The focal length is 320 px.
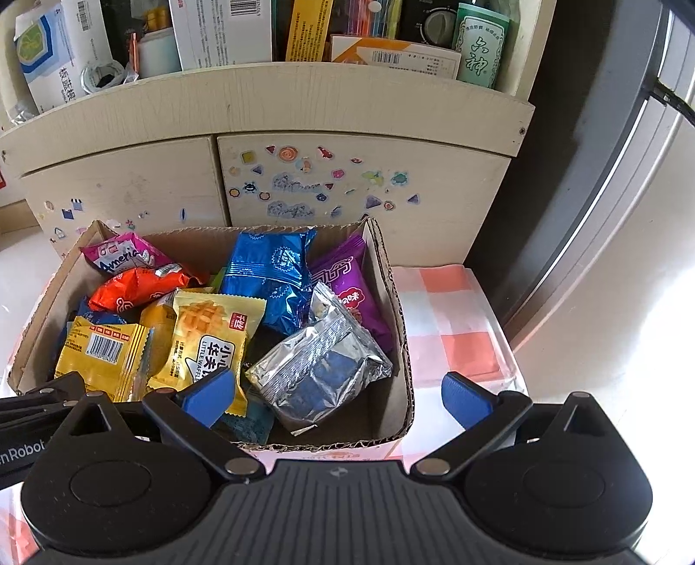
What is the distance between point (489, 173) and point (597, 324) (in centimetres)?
24.4

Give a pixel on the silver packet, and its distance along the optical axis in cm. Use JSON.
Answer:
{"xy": [322, 370], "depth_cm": 19.4}

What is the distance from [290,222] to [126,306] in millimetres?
172

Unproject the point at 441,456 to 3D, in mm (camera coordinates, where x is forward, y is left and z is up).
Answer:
(60, -22, -34)

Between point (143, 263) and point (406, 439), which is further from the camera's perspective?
point (143, 263)

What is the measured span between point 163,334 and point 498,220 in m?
0.421

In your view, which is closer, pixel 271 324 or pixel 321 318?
pixel 321 318

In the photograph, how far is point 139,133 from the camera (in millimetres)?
210

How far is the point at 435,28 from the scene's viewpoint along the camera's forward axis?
217 mm

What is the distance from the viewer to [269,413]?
0.209m

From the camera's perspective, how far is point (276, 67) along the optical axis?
0.615 ft

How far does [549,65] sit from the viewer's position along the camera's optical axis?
23.4cm

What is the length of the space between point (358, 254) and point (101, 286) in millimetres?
219

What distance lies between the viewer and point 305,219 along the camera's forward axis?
1.003 ft

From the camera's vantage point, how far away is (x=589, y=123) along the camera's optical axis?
0.698 ft

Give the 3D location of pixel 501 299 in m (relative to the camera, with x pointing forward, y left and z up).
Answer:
(0.413, -0.229, -0.002)

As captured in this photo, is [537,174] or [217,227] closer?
[217,227]

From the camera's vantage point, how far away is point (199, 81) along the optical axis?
0.186 meters
